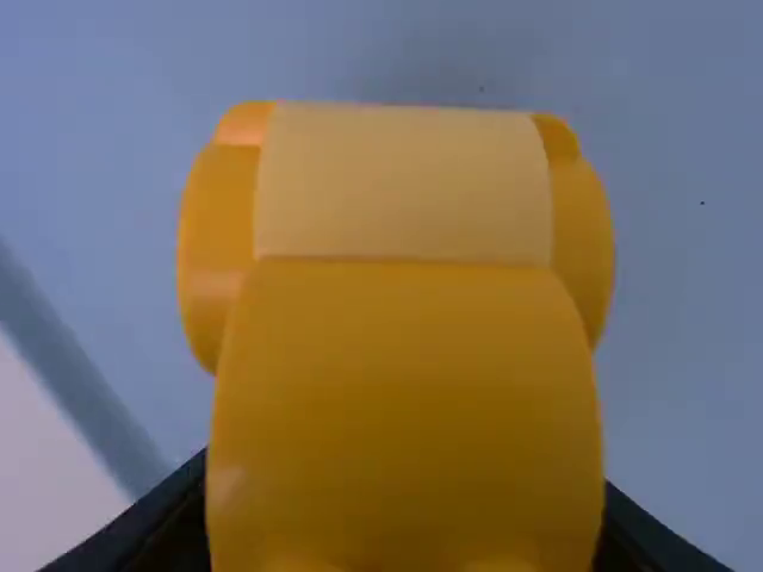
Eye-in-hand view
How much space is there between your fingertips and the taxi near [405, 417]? 4.4cm
